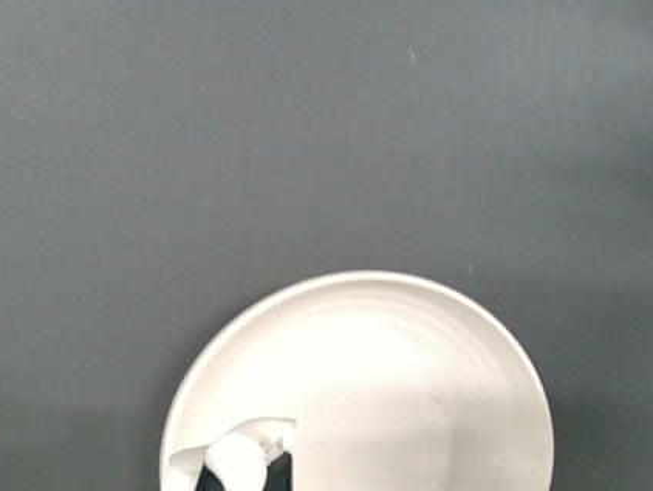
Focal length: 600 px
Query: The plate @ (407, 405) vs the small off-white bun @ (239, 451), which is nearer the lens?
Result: small off-white bun
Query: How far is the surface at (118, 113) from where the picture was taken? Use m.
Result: 0.291
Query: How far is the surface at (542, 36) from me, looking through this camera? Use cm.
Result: 32.3
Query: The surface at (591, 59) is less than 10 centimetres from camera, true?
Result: No
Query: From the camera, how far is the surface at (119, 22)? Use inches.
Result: 11.4
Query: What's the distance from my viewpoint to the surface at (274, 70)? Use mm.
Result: 302
